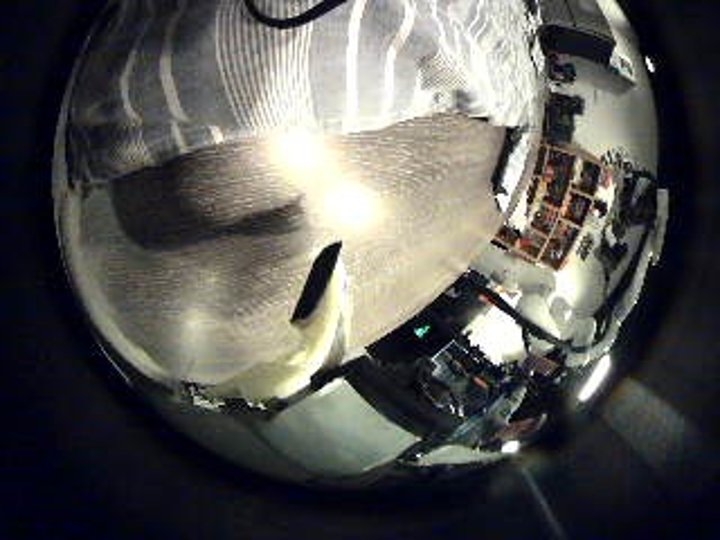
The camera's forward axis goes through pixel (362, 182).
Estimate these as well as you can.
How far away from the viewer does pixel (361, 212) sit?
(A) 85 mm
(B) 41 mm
A
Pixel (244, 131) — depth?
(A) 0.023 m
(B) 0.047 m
B
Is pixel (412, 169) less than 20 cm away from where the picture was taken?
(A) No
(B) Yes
B
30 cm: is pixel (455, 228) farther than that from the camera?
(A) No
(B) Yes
A
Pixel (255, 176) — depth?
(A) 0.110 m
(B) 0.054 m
B
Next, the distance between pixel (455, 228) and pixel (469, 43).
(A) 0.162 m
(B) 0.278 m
A
